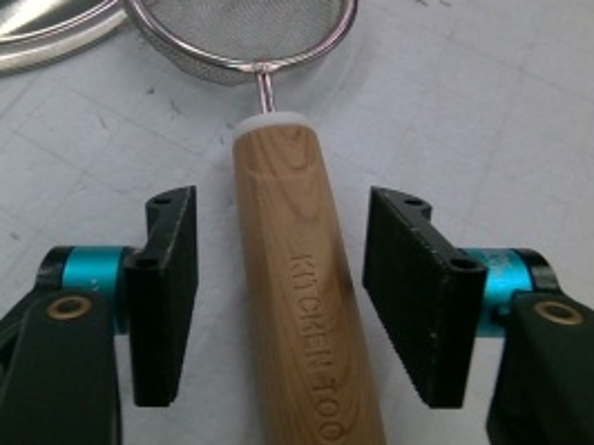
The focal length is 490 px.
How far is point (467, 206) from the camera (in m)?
0.13
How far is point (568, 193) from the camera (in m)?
0.14
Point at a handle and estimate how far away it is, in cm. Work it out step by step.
Location: (313, 372)
Opposite edges: (253, 304), (352, 288)
Apparent size = sqrt((352 - 253)^2 + (304 - 288)^2) = 100 px
Real size ≈ 2.1 cm
Distance from the camera = focal length * real size / apparent size = 490 * 2.1 / 100 = 10.3 cm
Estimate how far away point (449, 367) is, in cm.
7.3
